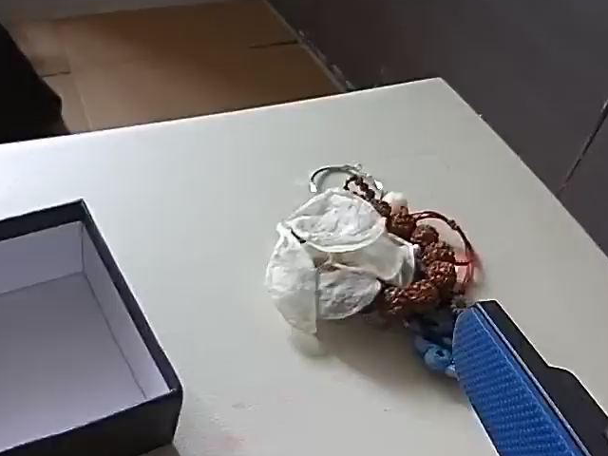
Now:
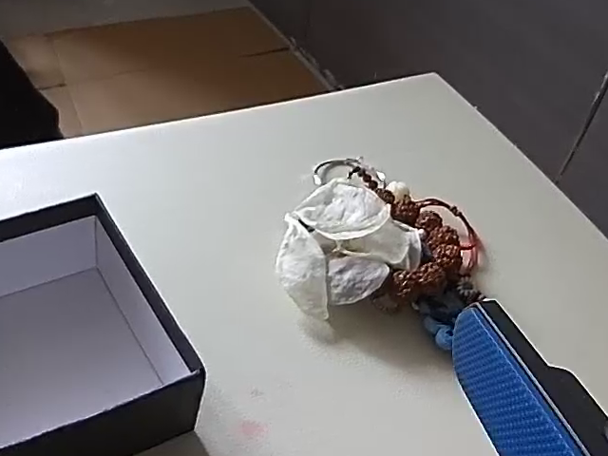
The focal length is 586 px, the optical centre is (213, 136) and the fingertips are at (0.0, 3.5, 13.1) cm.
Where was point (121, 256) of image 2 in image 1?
[104, 264]
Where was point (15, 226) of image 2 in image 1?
[0, 230]
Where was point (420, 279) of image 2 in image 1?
[412, 297]
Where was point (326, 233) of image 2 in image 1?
[318, 245]
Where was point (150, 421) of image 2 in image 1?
[127, 434]
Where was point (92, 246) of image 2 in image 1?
[78, 251]
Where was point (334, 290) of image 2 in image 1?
[324, 304]
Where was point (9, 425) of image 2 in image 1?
out of view
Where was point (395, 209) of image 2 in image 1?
[391, 222]
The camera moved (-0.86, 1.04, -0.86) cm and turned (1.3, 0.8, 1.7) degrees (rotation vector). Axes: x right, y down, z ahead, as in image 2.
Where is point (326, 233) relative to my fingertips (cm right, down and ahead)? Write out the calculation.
Same point in image 1: (318, 245)
Lens distortion: small
With the camera's turn undone = (318, 245) rotated by (-1.3, -0.8, -1.7) degrees = (313, 255)
Shift in y = 255 - 233 = 22 px
Pixels from centre = 255 - 136 = 119 px
Depth = (focal length * move down - pixels from centre * move ahead) / shift = (586 * 1.04 - 119 * (-0.86)) / 22 = (609.44 - (-102.34)) / 22 = 711.78 / 22 = 32.4 cm
Right of the camera = (x - centre x) * depth / focal length = (326 - 213) * 32.4 / 586 = 6.2 cm
Down from the camera = (y - centre y) * depth / focal length = (233 - 136) * 32.4 / 586 = 5.4 cm
From the fingertips = (right, down, depth) - fingertips = (6.2, 5.4, 32.4) - (0.0, 3.5, 13.1) = (6.2, 1.9, 19.3) cm
Would the fingertips close on that exact spot? no
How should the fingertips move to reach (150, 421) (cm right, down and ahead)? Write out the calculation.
Same point in image 1: (127, 434)
Lens distortion: too large to triangulate
Depth by eye ≈ 22.1 cm
Right of the camera ≈ -2.6 cm
Down from the camera ≈ 11.7 cm
From the fingertips = (right, down, depth) - fingertips = (-2.6, 11.7, 22.1) - (0.0, 3.5, 13.1) = (-2.6, 8.2, 9.0) cm
Would the fingertips close on that exact spot? no
